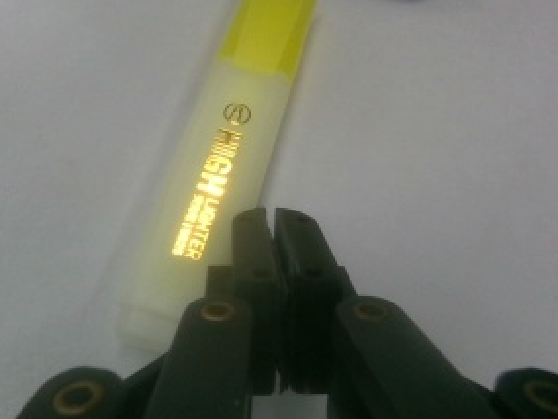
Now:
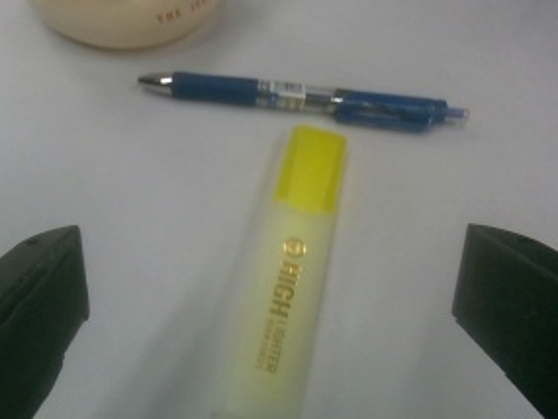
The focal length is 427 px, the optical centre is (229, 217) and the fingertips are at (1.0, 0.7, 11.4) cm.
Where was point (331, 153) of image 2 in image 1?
[295, 7]
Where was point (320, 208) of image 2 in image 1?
[273, 68]
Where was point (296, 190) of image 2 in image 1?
[246, 46]
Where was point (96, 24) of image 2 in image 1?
out of view
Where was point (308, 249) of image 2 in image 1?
[253, 117]
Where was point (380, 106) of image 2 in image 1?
out of view
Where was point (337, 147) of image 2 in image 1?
[303, 1]
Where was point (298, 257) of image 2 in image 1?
[240, 125]
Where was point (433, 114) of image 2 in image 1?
out of view
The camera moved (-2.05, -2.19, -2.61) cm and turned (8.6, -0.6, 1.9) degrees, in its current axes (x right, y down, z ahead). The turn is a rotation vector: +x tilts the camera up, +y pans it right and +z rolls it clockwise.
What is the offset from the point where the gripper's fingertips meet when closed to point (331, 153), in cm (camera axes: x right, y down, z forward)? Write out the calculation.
Match in image 1: (295, 7)
Lens distortion: small
Corrected for the turn = (295, 7) rotated by (-8.6, 0.6, -1.9) degrees = (290, 79)
Disparity in y = 79 - 153 = -74 px
Pixels from centre = 79 - 217 = -138 px
Depth = (focal length × move down - pixels from centre × move ahead) / disparity = (427 × (-2.19) - (-138) × (-2.61)) / (-74) = (-935.13 - 360.18) / (-74) = -1295.31 / (-74) = 17.5 cm
Right of the camera = (x - centre x) × depth / focal length = (331 - 229) × 17.5 / 427 = 4.2 cm
Down from the camera = (y - centre y) × depth / focal length = (153 - 217) × 17.5 / 427 = -2.6 cm
Offset = (right, down, depth) - fingertips = (4.2, -2.6, 17.5) - (1.0, 0.7, 11.4) = (3.2, -3.3, 6.1) cm
Between the fingers? no
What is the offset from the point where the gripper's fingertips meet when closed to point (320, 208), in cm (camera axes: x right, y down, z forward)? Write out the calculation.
Match in image 1: (273, 68)
Lens distortion: small
Corrected for the turn = (273, 68) rotated by (-8.6, 0.6, -1.9) degrees = (272, 135)
Disparity in y = 135 - 208 = -73 px
Pixels from centre = 135 - 217 = -82 px
Depth = (focal length × move down - pixels from centre × move ahead) / disparity = (427 × (-2.19) - (-82) × (-2.61)) / (-73) = (-935.13 - 214.02) / (-73) = -1149.15 / (-73) = 15.7 cm
Right of the camera = (x - centre x) × depth / focal length = (320 - 229) × 15.7 / 427 = 3.3 cm
Down from the camera = (y - centre y) × depth / focal length = (208 - 217) × 15.7 / 427 = -0.3 cm
Offset = (right, down, depth) - fingertips = (3.3, -0.3, 15.7) - (1.0, 0.7, 11.4) = (2.3, -1.0, 4.3) cm
Between the fingers? no
